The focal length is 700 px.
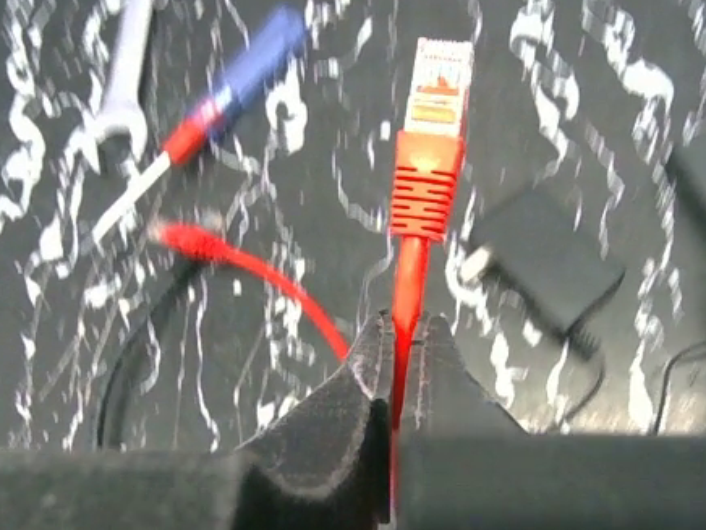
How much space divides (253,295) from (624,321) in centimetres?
20.4

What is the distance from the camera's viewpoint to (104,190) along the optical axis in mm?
449

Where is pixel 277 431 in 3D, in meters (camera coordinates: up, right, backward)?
(-0.020, -0.009, -0.089)

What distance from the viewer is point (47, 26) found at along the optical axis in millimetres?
502

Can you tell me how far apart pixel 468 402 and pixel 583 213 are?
31.2 cm

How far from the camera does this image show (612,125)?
393mm

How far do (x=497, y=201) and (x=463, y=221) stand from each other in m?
0.02

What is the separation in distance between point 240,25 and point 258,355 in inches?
8.71

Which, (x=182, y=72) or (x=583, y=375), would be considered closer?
(x=583, y=375)

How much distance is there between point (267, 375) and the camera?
1.277 feet

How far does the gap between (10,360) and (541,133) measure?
13.00 inches

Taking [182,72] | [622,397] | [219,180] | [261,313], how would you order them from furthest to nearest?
[182,72], [219,180], [261,313], [622,397]

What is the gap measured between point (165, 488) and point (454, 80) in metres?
0.12

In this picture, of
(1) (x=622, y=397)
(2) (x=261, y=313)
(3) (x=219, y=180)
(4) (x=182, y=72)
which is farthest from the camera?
(4) (x=182, y=72)

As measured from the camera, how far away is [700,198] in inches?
13.64

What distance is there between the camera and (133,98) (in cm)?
45.9

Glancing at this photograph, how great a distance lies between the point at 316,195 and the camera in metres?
0.42

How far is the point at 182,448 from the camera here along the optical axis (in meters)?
0.39

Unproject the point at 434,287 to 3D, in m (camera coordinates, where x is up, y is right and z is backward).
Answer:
(-0.012, 0.046, -0.385)

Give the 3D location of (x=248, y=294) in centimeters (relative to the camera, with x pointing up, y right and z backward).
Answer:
(-1.6, -5.7, -40.6)

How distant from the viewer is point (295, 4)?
467mm

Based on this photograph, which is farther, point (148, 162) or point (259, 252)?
point (148, 162)

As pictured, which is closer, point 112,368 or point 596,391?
point 596,391
